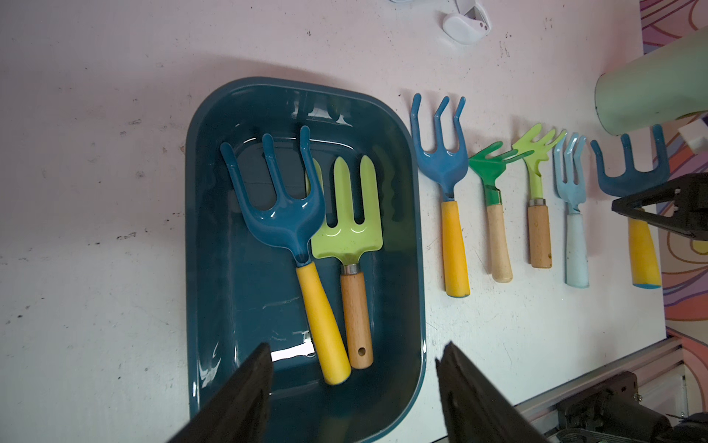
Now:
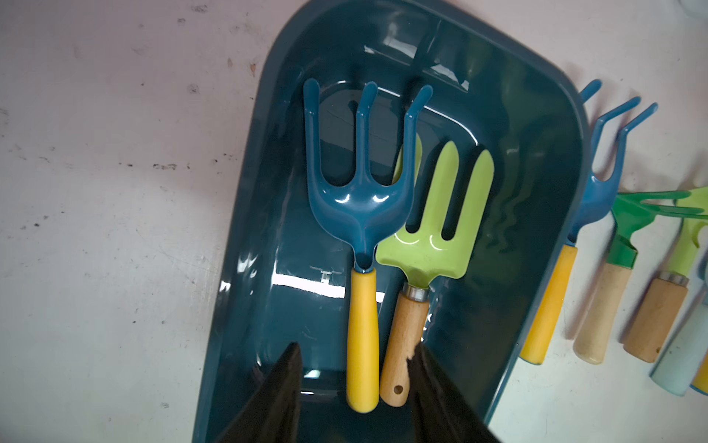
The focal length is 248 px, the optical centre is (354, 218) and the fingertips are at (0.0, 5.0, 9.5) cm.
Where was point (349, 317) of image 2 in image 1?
[305, 306]
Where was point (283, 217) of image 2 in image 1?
[230, 246]
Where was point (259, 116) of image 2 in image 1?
[190, 178]
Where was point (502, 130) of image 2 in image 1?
[371, 141]
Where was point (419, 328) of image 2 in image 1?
[361, 295]
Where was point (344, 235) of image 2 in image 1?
[282, 243]
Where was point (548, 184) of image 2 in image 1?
[405, 164]
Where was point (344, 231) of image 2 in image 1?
[280, 240]
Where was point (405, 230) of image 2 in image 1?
[327, 226]
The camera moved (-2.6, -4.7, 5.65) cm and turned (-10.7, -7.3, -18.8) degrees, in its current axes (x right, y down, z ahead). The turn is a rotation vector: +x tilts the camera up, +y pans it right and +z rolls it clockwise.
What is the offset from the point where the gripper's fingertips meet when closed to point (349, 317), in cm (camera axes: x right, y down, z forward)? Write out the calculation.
In image 1: (305, 306)
Lens distortion: small
Without the rotation = (305, 306) rotated by (10.7, 7.3, 18.8) degrees = (321, 242)
Parallax in y = 242 − 317 = -75 px
Pixels from centre = 242 − 218 = 24 px
Depth = (focal length × move down − pixels from centre × move ahead) ÷ parallax = (248 × (-4.7) − 24 × 5.65) ÷ (-75) = (-1165.6 − 135.6) ÷ (-75) = -1301.2 ÷ (-75) = 17.3 cm
Right of the camera ≈ -0.3 cm
Down from the camera ≈ 6.5 cm
Offset = (right, down, depth) − fingertips = (-0.3, 6.5, 17.3) − (0.0, 5.0, 9.5) = (-0.3, 1.5, 7.8) cm
Between the fingers? no
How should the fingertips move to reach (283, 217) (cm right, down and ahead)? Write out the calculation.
In image 1: (230, 246)
Lens distortion: small
Without the rotation = (230, 246) rotated by (10.7, 7.3, 18.8) degrees = (271, 165)
Parallax in y = 165 − 217 = -52 px
Pixels from centre = 165 − 218 = -53 px
Depth = (focal length × move down − pixels from centre × move ahead) ÷ parallax = (248 × (-4.7) − (-53) × 5.65) ÷ (-52) = (-1165.6 − (-299.45)) ÷ (-52) = -866.15 ÷ (-52) = 16.7 cm
Right of the camera = (x − centre x) × depth ÷ focal length = (283 − 354) × 16.7 ÷ 248 = -4.8 cm
Down from the camera = (y − centre y) × depth ÷ focal length = (217 − 218) × 16.7 ÷ 248 = -0.1 cm
Offset = (right, down, depth) − fingertips = (-4.8, -0.1, 16.7) − (0.0, 5.0, 9.5) = (-4.8, -5.1, 7.2) cm
Between the fingers? no
